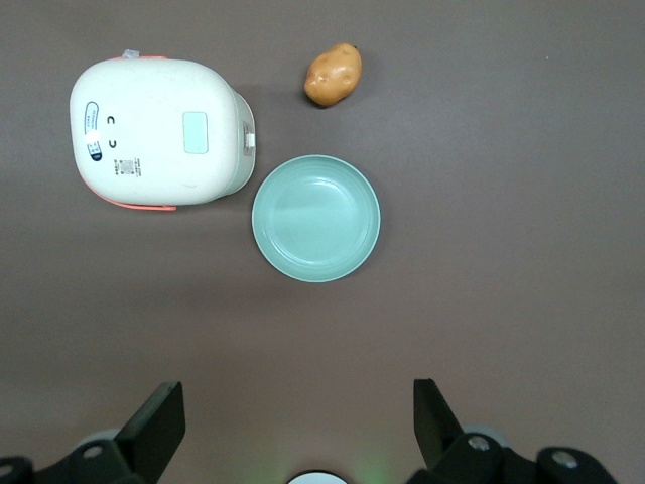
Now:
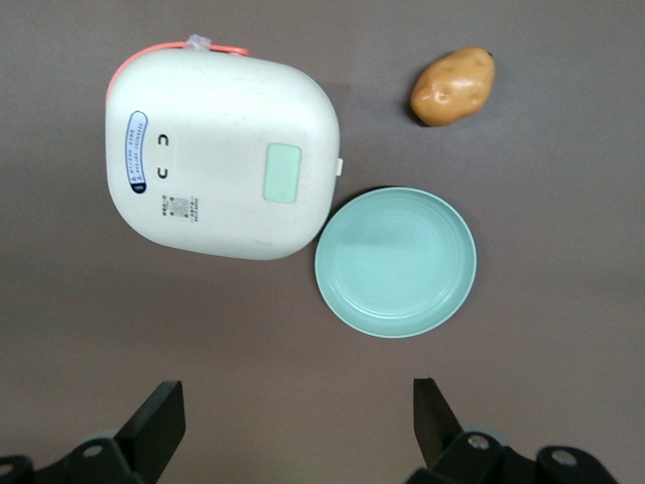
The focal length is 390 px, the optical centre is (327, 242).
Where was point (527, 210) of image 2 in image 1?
[413, 162]
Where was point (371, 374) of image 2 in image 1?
[316, 321]
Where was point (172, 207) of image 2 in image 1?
[122, 167]
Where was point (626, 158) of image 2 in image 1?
[478, 112]
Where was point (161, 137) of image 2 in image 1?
[109, 118]
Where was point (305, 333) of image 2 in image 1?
[256, 292]
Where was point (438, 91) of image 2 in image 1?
[320, 76]
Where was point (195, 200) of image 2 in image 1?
[137, 160]
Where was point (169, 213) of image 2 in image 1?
[120, 172]
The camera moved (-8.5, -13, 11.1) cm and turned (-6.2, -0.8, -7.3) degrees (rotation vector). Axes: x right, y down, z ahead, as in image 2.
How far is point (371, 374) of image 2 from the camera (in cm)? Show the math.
In image 1: (316, 321)
Lens distortion: small
Without the rotation = (316, 321) rotated by (6.2, 0.8, 7.3) degrees = (314, 276)
Shift in y = 276 - 374 = -98 px
Pixels from centre = 276 - 242 = 34 px
Depth = (focal length · move down - pixels from centre · move ahead) / shift = (390 · (-13) - 34 · 11.1) / (-98) = (-5070 - 377.4) / (-98) = -5447.4 / (-98) = 55.6 cm
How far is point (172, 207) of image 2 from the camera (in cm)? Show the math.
In image 1: (122, 167)
Lens distortion: small
Without the rotation = (122, 167) rotated by (6.2, 0.8, 7.3) degrees = (137, 97)
Shift in y = 97 - 207 = -110 px
Pixels from centre = 97 - 242 = -145 px
Depth = (focal length · move down - pixels from centre · move ahead) / shift = (390 · (-13) - (-145) · 11.1) / (-110) = (-5070 - (-1609.5)) / (-110) = -3460.5 / (-110) = 31.5 cm
